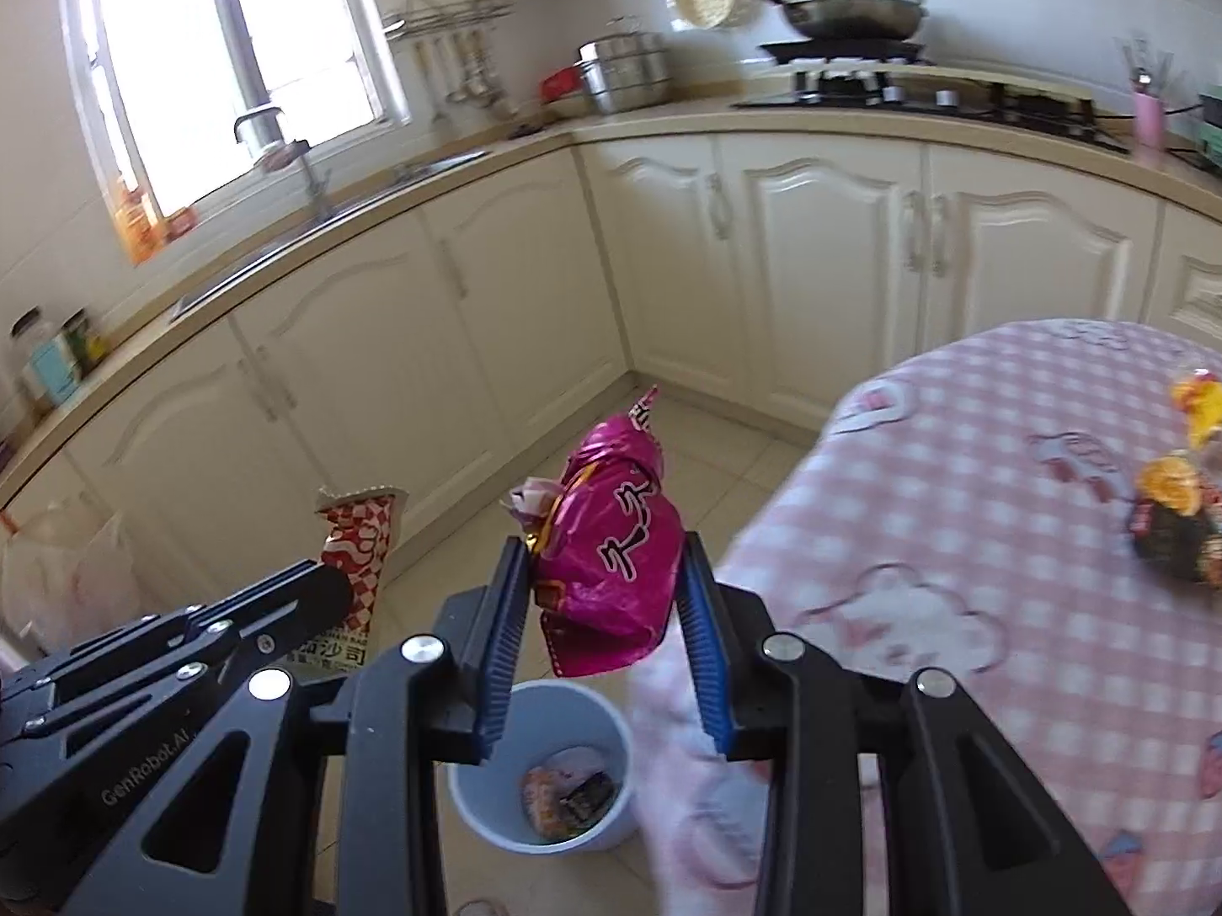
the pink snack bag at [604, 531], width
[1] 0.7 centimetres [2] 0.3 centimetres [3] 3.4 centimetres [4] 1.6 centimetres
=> 3
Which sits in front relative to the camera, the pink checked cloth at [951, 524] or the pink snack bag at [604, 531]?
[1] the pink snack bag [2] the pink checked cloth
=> 1
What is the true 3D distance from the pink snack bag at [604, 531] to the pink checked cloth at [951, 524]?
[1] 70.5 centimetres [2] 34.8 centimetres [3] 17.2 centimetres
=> 3
